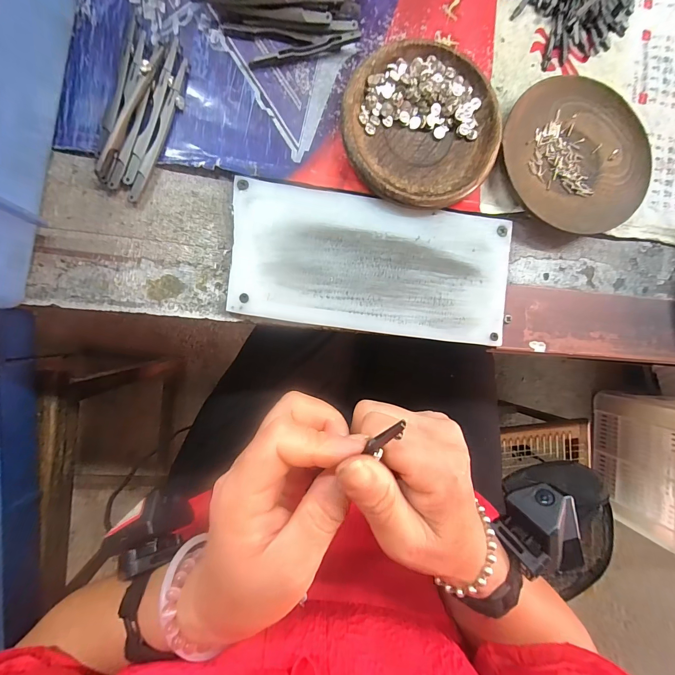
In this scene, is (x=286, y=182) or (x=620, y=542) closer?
(x=286, y=182)

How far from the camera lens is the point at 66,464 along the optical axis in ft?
1.332

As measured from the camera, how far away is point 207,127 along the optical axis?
0.231m

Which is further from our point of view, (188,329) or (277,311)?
(188,329)

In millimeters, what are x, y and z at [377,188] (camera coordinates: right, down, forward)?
(27, -101, 227)

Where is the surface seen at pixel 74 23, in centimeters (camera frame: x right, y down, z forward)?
(-17.1, -20.4, 21.8)

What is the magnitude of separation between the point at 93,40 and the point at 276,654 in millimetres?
407

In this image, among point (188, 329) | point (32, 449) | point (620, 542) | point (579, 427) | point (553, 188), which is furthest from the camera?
point (620, 542)

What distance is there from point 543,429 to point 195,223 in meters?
0.677

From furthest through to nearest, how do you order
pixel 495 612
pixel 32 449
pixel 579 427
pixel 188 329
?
pixel 188 329 → pixel 579 427 → pixel 32 449 → pixel 495 612

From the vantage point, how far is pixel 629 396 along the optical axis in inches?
34.83

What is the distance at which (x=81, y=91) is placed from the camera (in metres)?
0.222

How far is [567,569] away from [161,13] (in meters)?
0.918

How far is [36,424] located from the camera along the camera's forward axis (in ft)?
1.219

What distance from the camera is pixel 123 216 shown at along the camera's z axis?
0.735ft

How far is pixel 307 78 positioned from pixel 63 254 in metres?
0.206

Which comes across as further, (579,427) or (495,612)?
(579,427)

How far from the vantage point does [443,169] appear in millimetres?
243

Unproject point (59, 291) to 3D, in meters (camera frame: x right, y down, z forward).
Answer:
(-0.180, -0.030, 0.218)

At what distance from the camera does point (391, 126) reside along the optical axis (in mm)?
241

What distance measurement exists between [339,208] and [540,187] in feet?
0.505

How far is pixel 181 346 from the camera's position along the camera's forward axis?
83.2 cm

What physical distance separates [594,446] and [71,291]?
124.1cm
